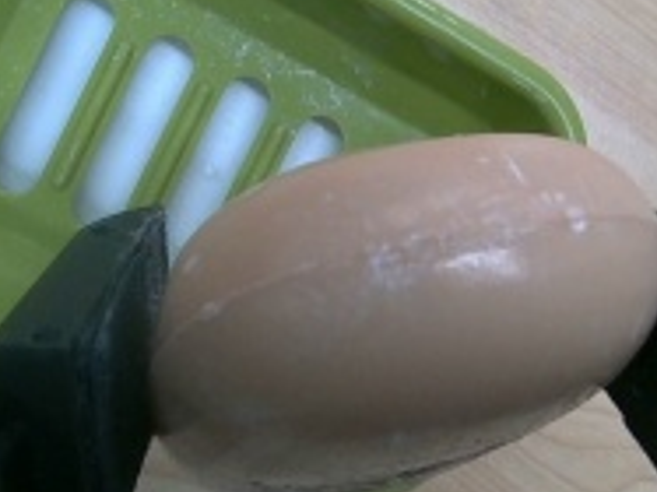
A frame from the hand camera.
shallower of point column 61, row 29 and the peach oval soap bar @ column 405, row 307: peach oval soap bar @ column 405, row 307
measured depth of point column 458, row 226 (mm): 69
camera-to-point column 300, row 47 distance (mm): 154
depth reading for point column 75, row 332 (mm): 70
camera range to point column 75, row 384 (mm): 68
